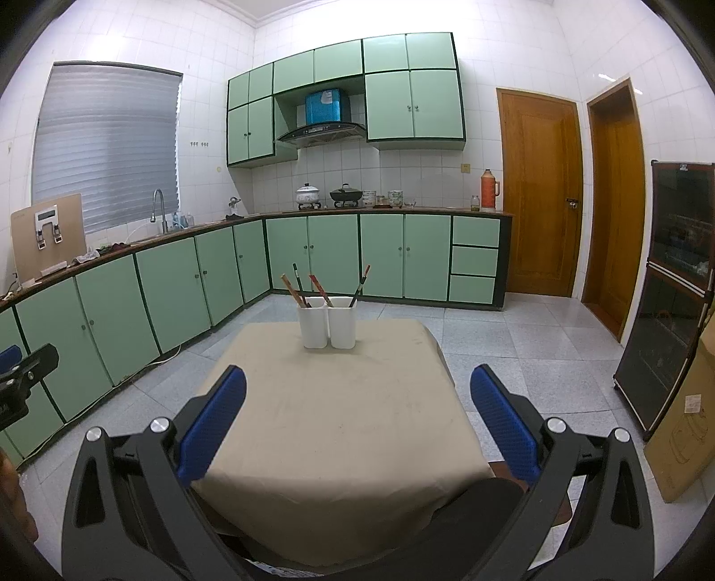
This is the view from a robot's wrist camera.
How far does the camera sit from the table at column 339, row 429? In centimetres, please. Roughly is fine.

45 centimetres

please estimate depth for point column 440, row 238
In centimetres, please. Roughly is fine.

200 centimetres

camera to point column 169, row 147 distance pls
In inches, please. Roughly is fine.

69 inches

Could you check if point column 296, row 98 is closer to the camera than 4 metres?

yes

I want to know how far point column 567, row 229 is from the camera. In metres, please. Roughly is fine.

2.06 metres

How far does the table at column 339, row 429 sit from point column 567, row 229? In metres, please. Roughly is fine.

2.76 metres

